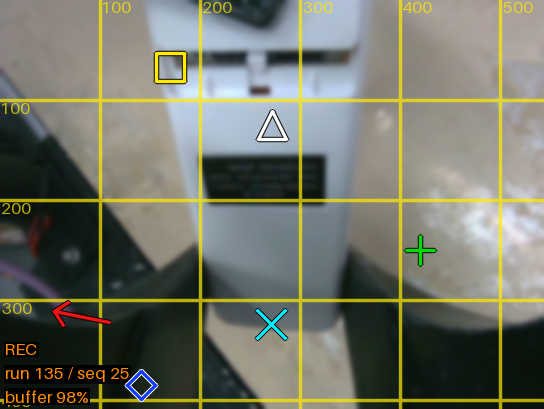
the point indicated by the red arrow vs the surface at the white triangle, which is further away the point indicated by the red arrow
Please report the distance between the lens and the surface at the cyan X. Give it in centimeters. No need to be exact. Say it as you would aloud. thirteen centimetres
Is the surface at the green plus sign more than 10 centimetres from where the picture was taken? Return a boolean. true
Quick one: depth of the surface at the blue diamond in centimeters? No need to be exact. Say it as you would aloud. seven centimetres
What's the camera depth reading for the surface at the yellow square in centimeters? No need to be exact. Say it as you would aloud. nine centimetres
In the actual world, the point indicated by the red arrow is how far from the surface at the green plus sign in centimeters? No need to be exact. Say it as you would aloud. thirty-two centimetres
